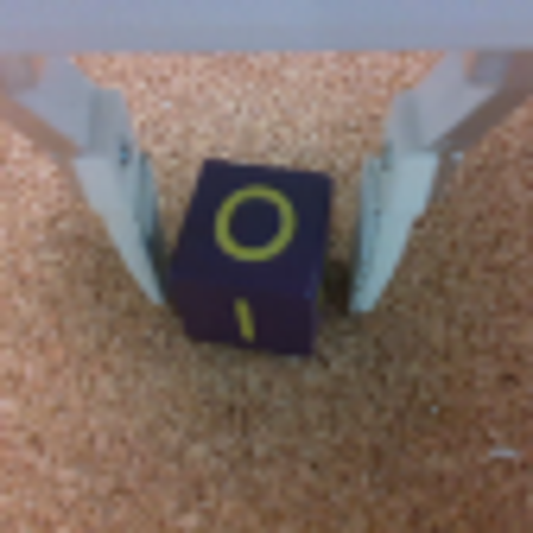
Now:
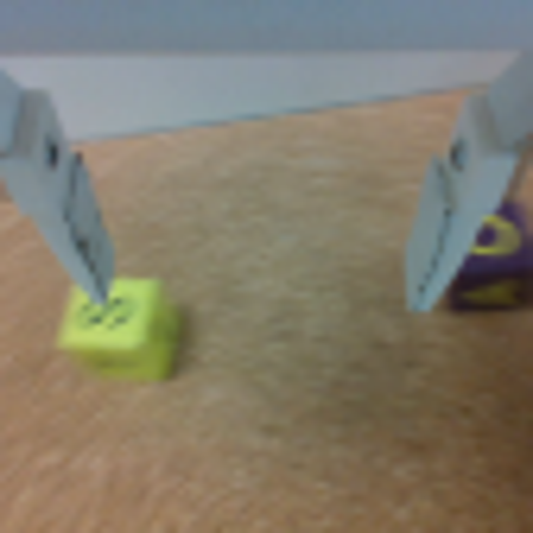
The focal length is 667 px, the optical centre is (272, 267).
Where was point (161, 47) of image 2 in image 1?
out of view
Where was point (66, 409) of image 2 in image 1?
out of view
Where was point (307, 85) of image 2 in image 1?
out of view
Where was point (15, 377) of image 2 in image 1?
out of view
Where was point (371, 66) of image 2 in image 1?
out of view
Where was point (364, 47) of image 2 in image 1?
out of view
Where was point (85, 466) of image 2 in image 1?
out of view
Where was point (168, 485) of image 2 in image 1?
out of view
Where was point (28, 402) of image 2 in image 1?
out of view
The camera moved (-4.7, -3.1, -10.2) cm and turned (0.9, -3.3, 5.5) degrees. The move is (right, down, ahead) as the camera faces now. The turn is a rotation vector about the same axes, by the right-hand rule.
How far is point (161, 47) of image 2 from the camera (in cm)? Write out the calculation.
Same point in image 1: out of view, so can't triangulate
Depth ~ 42.4 cm
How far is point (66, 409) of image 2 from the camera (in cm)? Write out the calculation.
Same point in image 1: out of view, so can't triangulate
Depth ~ 30.2 cm
